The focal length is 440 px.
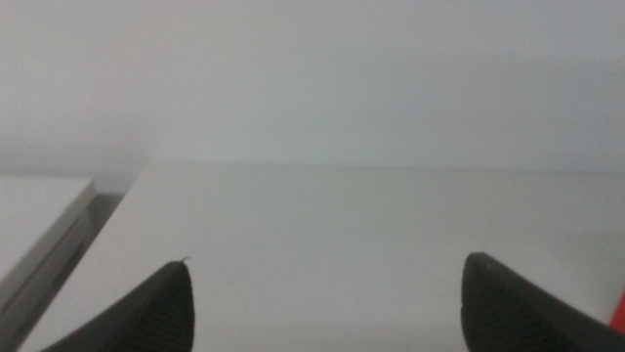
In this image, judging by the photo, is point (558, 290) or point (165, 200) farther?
point (165, 200)

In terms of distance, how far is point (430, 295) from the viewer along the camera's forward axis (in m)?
0.42

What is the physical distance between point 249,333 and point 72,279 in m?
0.19

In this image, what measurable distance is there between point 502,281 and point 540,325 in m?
0.02

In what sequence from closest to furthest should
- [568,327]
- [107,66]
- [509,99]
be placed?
1. [568,327]
2. [107,66]
3. [509,99]

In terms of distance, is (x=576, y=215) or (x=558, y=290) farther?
(x=576, y=215)

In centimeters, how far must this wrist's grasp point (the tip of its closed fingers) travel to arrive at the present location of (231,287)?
31.8

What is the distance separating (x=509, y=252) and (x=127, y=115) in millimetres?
523

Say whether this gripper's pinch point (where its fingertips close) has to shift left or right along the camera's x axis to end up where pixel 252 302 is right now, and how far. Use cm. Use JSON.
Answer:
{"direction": "left", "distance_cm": 6.2}

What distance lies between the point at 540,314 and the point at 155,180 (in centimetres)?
58.1

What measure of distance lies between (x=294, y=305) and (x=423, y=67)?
381mm

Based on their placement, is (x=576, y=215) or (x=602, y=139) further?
(x=602, y=139)

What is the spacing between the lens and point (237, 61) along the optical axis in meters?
0.59

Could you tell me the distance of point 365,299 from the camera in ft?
1.34

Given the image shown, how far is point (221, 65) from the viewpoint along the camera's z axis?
23.39 inches

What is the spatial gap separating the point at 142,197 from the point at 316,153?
25.2 cm

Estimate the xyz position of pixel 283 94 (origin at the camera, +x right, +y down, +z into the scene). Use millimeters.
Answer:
(-47, -118, 619)

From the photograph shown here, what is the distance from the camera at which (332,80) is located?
615mm

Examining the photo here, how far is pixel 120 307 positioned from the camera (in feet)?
0.30

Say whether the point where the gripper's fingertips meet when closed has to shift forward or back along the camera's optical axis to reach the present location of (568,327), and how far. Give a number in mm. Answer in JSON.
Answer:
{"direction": "back", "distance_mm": 40}

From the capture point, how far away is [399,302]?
0.41m

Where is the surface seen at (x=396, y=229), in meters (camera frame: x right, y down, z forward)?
(0.093, 0.059, 0.513)

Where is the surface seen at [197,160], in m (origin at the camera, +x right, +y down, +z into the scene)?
(-0.179, -0.026, 0.660)

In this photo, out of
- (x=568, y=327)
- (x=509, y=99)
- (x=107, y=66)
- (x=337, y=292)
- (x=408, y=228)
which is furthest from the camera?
(x=509, y=99)

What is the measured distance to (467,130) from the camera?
25.89 inches

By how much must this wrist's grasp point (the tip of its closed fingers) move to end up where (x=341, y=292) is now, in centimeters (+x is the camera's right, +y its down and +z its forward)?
(1.9, 7.9, 29.6)

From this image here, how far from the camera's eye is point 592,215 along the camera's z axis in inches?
21.71
